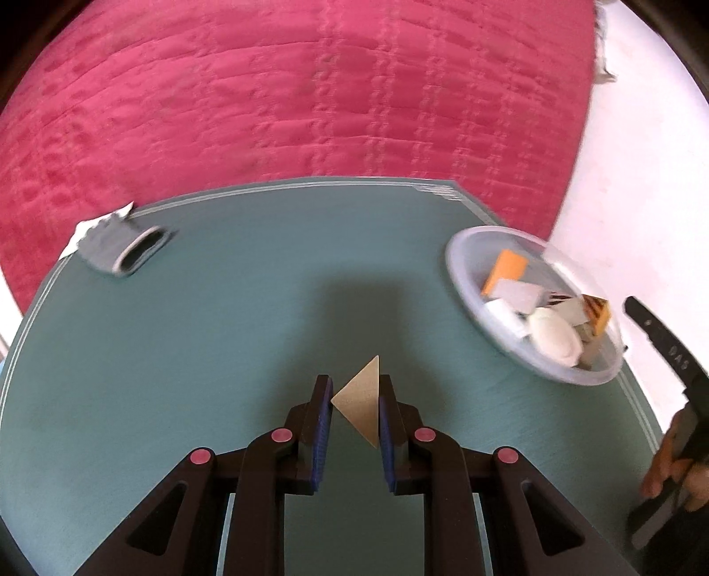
Input: Nearer to camera: the surface at [451, 309], or the surface at [276, 356]?
Output: The surface at [276, 356]
Input: What distance separates the surface at [212, 175] from the camera? Roughly is fine.
Output: Approximately 381 mm
Input: farther from camera: the surface at [377, 295] than the surface at [214, 409]?
Output: Yes
Input: Which is at a greater distance from the camera, the surface at [360, 529] or the surface at [503, 215]?
Output: The surface at [503, 215]
Input: How far is the surface at [503, 215] away from the surface at [212, 175]? Roughly is fine.
Output: Approximately 681 mm
